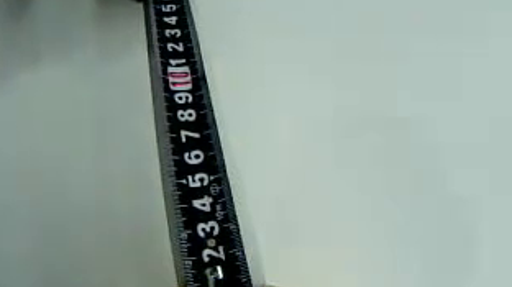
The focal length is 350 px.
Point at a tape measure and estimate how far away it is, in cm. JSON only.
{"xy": [202, 215], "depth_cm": 12.8}
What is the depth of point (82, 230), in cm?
13.9
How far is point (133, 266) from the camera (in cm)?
13.2
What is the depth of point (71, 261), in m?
0.133
